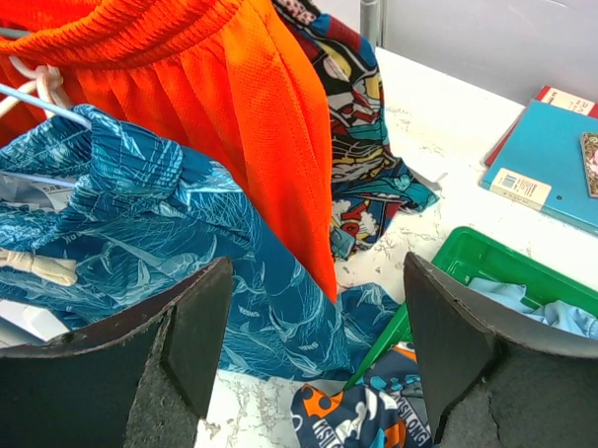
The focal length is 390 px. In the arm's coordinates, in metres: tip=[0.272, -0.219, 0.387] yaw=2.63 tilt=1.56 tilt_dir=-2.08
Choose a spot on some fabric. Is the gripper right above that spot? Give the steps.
Fabric: at (373, 186)
Where the gripper would land: (355, 423)
Offset right in the picture ≈ 0.044 m
Offset up in the picture ≈ 0.323 m
Picture right, in the arm's axes = (cos(yaw), sin(yaw)) = (cos(2.63), sin(2.63)) = (-0.872, 0.490)
Picture up, in the arm's axes = (-sin(yaw), cos(yaw)) = (-0.490, -0.872)
Move = offset right × picture right + offset up × picture up = 0.044 × (-0.872, 0.490) + 0.323 × (-0.490, -0.872) = (-0.197, -0.260) m
New position = tip + move = (0.272, -0.219) + (-0.197, -0.260) = (0.075, -0.479) m
Distance to move = √((-0.197)² + (-0.260)²) = 0.326 m
Lined up (within 0.02 m)? 0.326 ≥ 0.02, so no
